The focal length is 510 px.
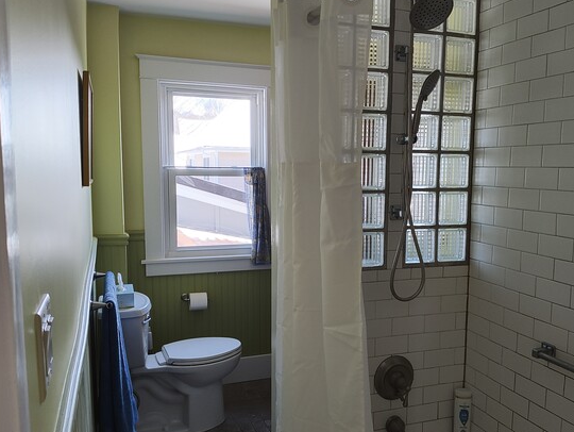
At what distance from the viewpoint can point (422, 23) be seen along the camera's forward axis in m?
2.03

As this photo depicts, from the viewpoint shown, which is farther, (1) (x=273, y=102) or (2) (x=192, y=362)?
(2) (x=192, y=362)

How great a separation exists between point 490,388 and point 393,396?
0.42m

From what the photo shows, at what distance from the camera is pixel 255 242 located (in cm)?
385

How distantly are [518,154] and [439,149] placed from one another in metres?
0.34

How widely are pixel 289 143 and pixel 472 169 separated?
0.96m

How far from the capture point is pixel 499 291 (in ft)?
6.99

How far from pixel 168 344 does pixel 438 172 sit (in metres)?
2.17

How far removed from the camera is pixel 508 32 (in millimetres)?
2044

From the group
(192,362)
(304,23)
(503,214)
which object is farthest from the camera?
(192,362)

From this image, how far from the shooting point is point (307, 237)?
5.82 feet

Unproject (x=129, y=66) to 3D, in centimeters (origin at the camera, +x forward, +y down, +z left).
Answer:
(354, -101, 107)

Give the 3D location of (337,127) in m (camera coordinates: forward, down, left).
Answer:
(1.57, -0.27, -0.16)

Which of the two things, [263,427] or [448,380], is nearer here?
[448,380]

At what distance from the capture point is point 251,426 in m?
3.27

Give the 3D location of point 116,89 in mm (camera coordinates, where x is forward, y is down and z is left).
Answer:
(3422, -825, 1116)

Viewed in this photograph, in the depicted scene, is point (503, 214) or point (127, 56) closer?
point (503, 214)

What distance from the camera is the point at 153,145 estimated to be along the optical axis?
11.9 ft

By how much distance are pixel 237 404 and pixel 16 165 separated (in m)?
3.25

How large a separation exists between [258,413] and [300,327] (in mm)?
1910

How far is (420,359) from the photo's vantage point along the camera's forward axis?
2.29 meters

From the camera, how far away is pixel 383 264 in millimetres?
2202

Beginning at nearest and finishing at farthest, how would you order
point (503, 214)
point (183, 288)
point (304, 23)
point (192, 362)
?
point (304, 23) → point (503, 214) → point (192, 362) → point (183, 288)
